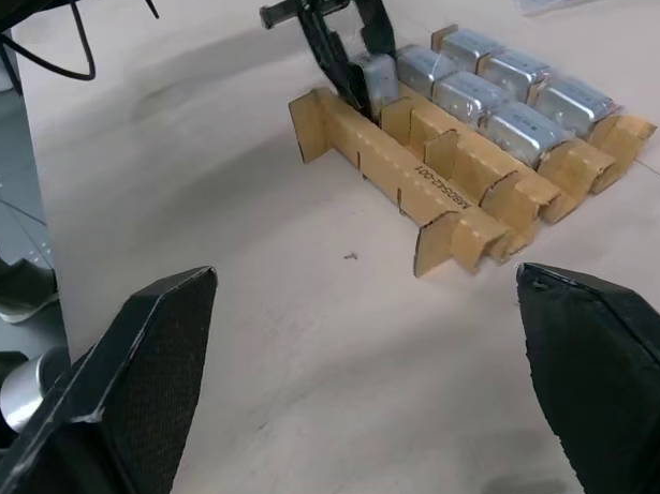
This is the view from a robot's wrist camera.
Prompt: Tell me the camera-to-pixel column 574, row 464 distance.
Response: The z-distance from the camera to pixel column 574, row 464 is 76 millimeters.

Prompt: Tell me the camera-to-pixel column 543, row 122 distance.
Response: The z-distance from the camera to pixel column 543, row 122 is 261 millimeters.

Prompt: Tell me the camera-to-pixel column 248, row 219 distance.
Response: The z-distance from the camera to pixel column 248, row 219 is 301 millimeters.

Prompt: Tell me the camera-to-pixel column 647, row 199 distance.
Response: The z-distance from the camera to pixel column 647, row 199 is 280 millimeters.

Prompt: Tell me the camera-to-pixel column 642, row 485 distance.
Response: The z-distance from the camera to pixel column 642, row 485 is 61 millimeters.

